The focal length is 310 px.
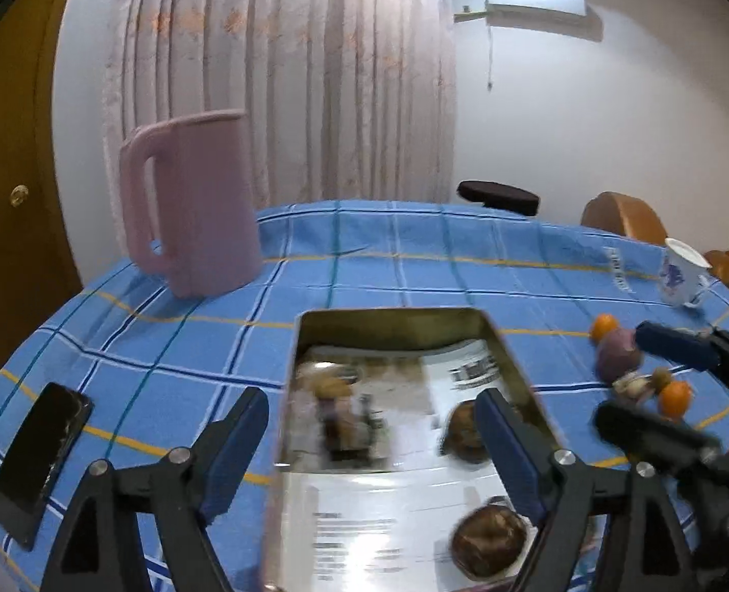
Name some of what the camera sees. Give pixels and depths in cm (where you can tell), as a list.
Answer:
- pink jug (193, 201): 29.5 cm
- metal tin (397, 321): 24.6 cm
- purple fruit (617, 356): 20.4 cm
- white cup (681, 275)
- small tan fruit (661, 379)
- black phone (40, 461)

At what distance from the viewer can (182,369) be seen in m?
0.232

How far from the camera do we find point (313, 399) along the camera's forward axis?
0.215 metres

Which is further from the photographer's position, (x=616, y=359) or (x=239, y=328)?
(x=239, y=328)

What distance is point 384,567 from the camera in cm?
11.3

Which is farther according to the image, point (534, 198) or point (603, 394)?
point (534, 198)

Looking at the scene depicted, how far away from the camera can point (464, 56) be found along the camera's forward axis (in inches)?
77.65

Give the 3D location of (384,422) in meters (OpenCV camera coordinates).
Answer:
(0.013, 0.085, 0.201)

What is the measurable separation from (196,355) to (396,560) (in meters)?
0.228

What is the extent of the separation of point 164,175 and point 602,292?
1.924ft

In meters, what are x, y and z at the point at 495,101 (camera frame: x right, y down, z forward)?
(1.068, -1.618, 2.070)

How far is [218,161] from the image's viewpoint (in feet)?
0.962

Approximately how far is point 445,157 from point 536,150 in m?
0.785

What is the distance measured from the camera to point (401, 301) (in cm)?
33.6

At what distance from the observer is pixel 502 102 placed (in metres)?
2.049

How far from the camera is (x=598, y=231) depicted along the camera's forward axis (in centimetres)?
44.5

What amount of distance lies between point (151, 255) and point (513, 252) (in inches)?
18.46

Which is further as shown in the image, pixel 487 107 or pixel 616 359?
pixel 487 107
